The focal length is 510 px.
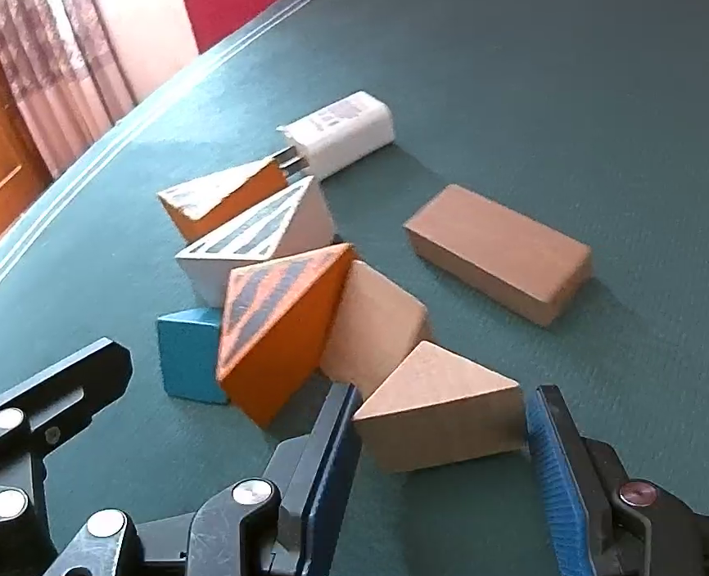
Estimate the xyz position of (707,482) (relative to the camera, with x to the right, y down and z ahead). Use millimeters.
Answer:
(88, 52, 99)

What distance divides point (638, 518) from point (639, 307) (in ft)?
0.305

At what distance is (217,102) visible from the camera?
1.057ft

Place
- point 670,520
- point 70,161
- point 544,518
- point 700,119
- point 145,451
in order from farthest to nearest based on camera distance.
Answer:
point 70,161 > point 700,119 > point 145,451 > point 544,518 > point 670,520

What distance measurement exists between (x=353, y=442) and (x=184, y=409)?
83mm

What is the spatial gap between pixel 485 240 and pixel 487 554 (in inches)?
3.76

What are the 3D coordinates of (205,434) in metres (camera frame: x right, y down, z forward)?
(-0.050, 0.047, 0.156)

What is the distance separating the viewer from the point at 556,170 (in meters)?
0.189

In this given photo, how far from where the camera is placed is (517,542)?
10.9 centimetres

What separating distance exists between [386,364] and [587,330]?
0.202 ft

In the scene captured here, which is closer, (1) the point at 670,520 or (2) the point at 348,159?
(1) the point at 670,520

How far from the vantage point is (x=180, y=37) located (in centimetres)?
141.0

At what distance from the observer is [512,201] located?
184 millimetres

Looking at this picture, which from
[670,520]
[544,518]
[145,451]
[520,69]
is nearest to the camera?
[670,520]

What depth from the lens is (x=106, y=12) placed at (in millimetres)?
1515

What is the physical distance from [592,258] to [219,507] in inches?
5.46

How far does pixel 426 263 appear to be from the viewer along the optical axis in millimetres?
176

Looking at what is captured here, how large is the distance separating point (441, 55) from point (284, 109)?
0.101m

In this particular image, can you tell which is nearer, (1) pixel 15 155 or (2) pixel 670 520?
(2) pixel 670 520

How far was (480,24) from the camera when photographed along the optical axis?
303 millimetres

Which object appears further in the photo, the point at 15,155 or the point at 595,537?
the point at 15,155

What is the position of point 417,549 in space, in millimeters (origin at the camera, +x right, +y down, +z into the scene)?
(14, 66, 115)

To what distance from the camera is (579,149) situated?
194 millimetres
